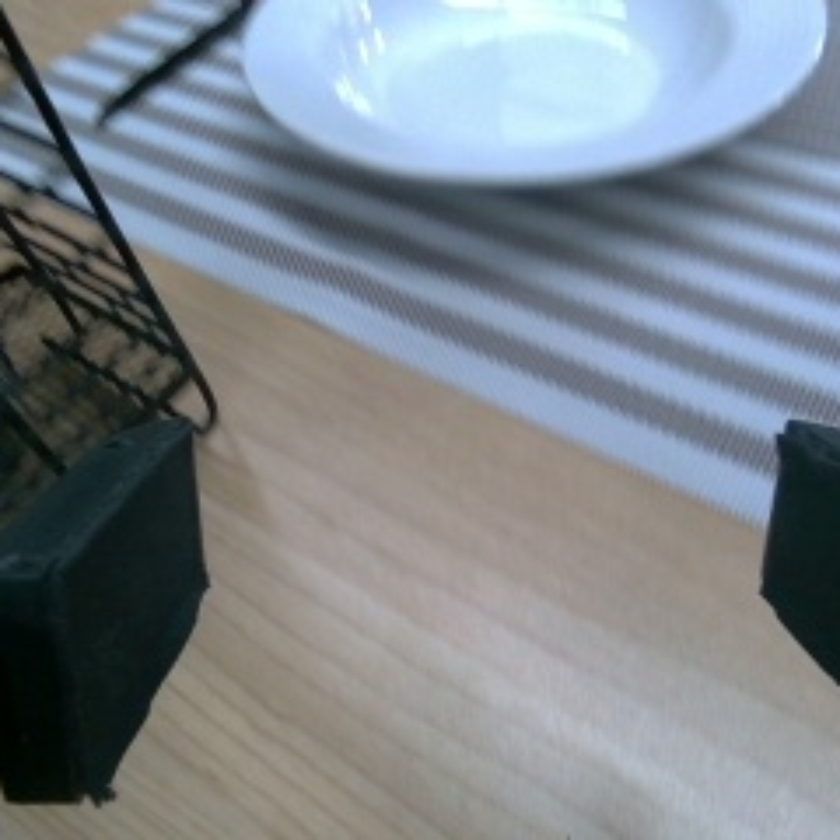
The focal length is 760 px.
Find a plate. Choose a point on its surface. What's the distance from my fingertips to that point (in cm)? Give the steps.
Where the fingertips would meet: at (475, 463), depth ≈ 11.2 cm
Plate: at (456, 92), depth ≈ 30.5 cm
Ahead = object depth − fingertip depth = 30.5 − 11.2 = 19.3 cm
Right of the fingertips ≈ 0.8 cm
Down from the fingertips ≈ -13.8 cm
Straight-line distance = √(ahead² + right² + down²) = √(19.3² + 0.8² + (-13.8)²) = 23.7 cm
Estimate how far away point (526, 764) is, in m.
0.16
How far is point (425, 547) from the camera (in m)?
0.20
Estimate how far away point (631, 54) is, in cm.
30.8
